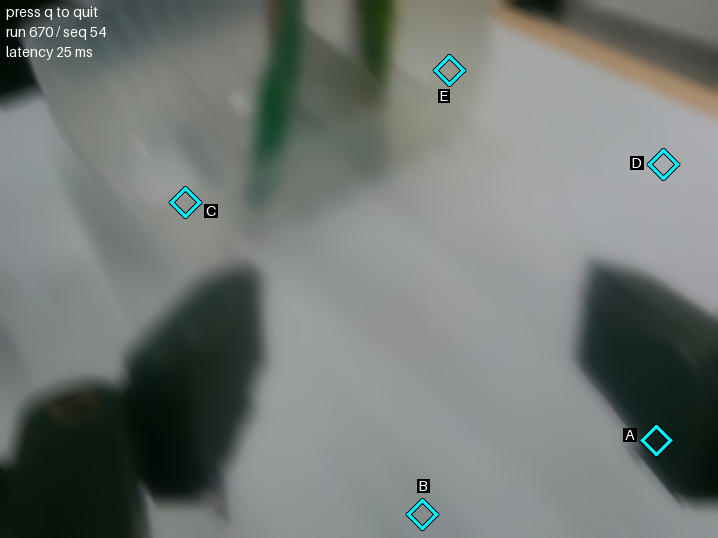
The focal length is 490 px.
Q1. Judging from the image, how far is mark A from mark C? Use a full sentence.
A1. A straight line from mark A to mark C would be 0.209 m long.

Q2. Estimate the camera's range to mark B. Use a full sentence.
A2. Mark B sits 0.182 m from the camera.

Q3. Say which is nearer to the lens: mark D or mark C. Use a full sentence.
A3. Looking at mark D and mark C, the camera sits closer to mark C.

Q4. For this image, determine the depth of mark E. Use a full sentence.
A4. The scene depth at mark E is 0.330 m.

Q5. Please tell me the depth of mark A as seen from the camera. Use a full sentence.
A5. In this image, the depth of mark A is roughly 0.074 m.

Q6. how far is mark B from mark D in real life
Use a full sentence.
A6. The straight-line distance between mark D and mark B is 0.245 m.

